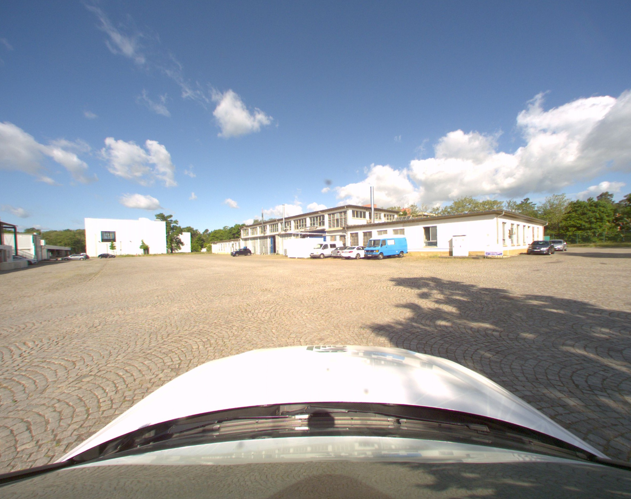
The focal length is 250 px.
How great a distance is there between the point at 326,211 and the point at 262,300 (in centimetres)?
3358

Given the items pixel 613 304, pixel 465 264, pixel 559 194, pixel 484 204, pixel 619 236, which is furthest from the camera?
pixel 484 204

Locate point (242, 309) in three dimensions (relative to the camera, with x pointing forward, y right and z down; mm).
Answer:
(6207, -1817, 1472)

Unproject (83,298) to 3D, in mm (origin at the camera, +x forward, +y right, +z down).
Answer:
(8410, -7699, 1609)

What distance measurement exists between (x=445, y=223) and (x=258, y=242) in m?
44.7

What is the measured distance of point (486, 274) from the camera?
11.9 m

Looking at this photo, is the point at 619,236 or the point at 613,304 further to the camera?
the point at 619,236

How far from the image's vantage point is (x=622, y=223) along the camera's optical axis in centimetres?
4979

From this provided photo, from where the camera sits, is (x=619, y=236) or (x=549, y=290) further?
(x=619, y=236)

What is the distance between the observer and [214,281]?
11.6 m

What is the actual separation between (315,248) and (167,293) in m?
23.2

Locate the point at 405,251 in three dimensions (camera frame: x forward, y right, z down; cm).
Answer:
(2639, 976, 22)

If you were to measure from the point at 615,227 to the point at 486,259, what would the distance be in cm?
5452

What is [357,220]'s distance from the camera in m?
37.3

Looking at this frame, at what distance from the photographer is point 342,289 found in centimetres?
901

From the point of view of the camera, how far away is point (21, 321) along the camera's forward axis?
571 cm

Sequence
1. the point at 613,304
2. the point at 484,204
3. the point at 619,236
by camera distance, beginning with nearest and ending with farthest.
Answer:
the point at 613,304 → the point at 619,236 → the point at 484,204

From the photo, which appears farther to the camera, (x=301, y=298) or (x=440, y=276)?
(x=440, y=276)

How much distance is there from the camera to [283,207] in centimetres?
4883

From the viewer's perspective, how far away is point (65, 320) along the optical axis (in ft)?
18.0

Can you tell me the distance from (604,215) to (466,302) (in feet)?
226

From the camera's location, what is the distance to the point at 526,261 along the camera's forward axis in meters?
17.0

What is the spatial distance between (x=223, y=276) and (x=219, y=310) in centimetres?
773
